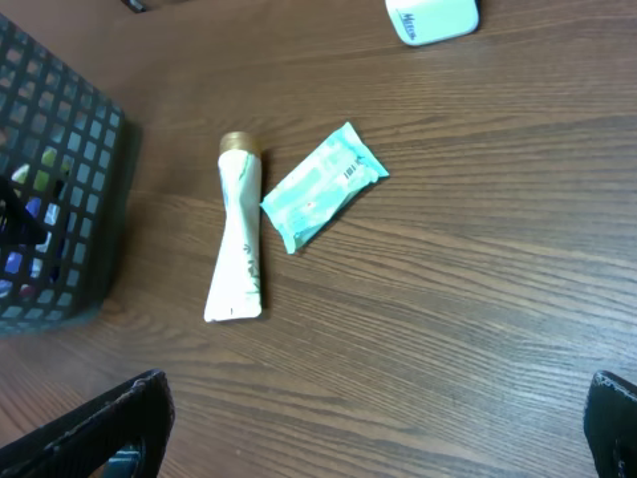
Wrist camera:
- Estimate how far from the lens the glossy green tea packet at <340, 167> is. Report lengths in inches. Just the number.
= 17.4
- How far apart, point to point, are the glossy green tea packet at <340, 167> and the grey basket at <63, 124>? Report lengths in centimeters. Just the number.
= 42.2
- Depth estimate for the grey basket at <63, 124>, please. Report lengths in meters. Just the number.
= 0.580
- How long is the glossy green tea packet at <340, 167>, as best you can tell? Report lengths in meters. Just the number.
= 0.124
